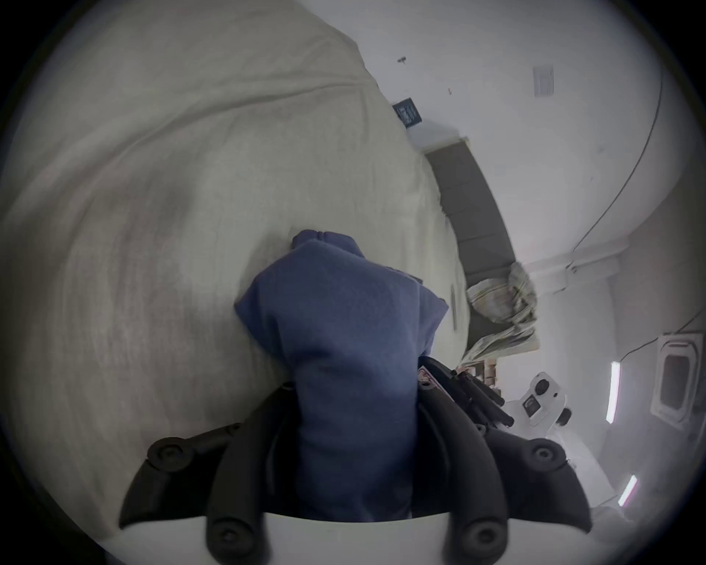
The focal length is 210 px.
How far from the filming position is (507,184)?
1.375 m

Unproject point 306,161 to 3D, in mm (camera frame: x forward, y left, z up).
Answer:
(124, 32, 82)

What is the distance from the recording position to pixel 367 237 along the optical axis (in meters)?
0.185

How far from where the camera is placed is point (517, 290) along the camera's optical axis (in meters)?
0.659

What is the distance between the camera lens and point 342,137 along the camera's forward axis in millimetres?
178

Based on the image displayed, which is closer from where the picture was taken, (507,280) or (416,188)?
(416,188)

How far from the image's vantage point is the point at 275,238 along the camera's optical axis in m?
0.096

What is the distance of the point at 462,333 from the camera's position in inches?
27.57

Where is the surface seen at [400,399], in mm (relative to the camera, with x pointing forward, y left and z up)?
(76, -20, -48)

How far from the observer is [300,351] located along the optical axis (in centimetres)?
8.2

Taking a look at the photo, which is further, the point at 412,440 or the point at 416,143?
the point at 416,143

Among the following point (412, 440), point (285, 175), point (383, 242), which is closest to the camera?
point (412, 440)

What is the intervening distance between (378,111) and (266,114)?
15.36 inches

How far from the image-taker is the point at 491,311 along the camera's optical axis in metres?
0.708

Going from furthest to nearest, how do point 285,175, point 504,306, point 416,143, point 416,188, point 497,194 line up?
point 497,194, point 416,143, point 504,306, point 416,188, point 285,175

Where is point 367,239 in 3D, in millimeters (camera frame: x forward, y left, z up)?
(185, -12, 39)

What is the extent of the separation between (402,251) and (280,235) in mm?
197

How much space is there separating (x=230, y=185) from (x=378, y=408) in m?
0.113

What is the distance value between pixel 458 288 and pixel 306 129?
0.789 m

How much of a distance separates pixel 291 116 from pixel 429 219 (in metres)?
0.449

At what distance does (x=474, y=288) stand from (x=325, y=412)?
0.849m

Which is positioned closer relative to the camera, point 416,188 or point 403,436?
point 403,436

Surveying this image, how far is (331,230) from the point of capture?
0.458 ft
